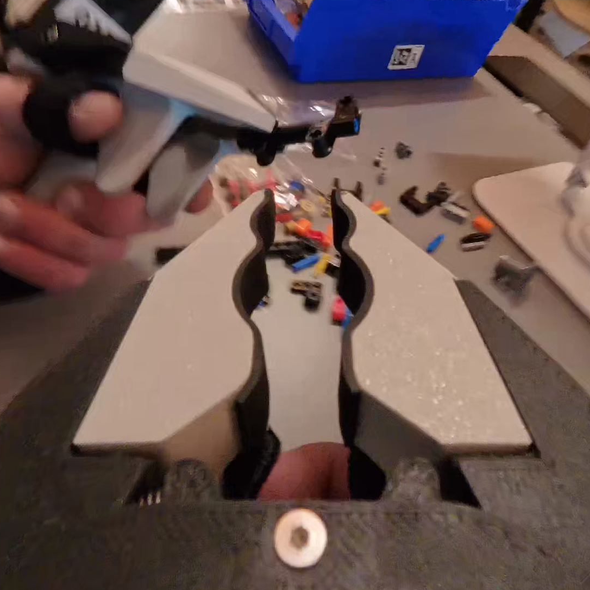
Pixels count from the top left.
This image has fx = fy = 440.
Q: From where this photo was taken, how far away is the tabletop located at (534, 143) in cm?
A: 47.2
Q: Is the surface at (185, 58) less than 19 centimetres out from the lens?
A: no
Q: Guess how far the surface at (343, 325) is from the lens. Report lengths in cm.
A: 29.3
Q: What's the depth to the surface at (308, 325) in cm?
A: 29.0
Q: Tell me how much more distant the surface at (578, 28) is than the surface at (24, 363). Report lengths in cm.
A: 4.1
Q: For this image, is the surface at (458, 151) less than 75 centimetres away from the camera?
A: yes
